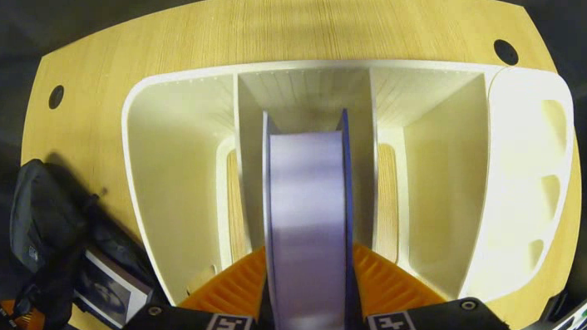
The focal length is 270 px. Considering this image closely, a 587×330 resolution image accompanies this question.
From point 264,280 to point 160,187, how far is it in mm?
142

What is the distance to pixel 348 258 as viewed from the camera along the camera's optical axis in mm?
120

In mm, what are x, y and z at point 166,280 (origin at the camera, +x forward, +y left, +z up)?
(201, 115, -122)

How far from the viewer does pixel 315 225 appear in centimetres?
12.6

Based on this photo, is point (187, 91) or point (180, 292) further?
point (180, 292)

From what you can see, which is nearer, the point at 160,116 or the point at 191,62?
the point at 160,116

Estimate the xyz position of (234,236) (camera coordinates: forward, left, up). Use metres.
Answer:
(0.330, 0.076, -0.106)

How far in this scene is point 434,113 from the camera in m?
0.220

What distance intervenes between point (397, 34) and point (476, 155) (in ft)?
0.832

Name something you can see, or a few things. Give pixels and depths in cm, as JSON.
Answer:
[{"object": "bookshelf", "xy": [518, 166], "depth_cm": 14.3}]

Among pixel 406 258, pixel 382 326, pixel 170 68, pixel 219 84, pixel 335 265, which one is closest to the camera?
pixel 382 326

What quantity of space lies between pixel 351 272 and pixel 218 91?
0.149 metres

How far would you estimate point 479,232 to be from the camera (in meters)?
0.154

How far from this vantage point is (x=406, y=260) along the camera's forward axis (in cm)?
30.1

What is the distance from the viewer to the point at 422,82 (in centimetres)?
15.6

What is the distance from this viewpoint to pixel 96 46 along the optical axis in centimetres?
37.6

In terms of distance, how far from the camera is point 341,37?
0.322 meters

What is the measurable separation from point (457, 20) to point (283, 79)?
0.367 m
